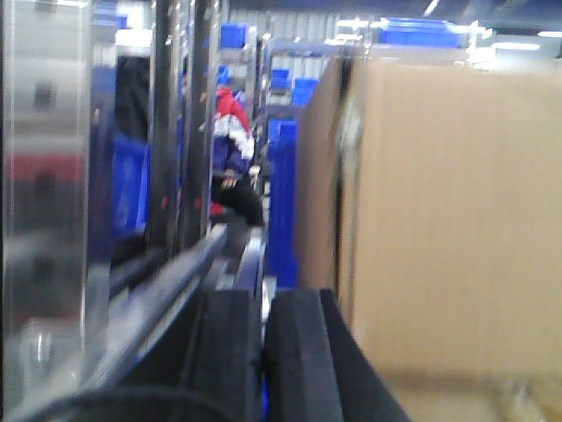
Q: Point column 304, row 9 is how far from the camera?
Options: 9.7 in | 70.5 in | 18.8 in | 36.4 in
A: 36.4 in
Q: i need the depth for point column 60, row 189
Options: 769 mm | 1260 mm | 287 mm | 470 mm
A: 287 mm
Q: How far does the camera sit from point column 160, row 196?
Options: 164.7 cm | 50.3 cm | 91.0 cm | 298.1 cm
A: 91.0 cm
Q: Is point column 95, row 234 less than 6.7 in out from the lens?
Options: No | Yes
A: No
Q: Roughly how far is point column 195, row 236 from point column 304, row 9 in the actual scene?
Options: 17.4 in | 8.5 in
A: 17.4 in
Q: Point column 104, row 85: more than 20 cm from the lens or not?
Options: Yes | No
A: Yes
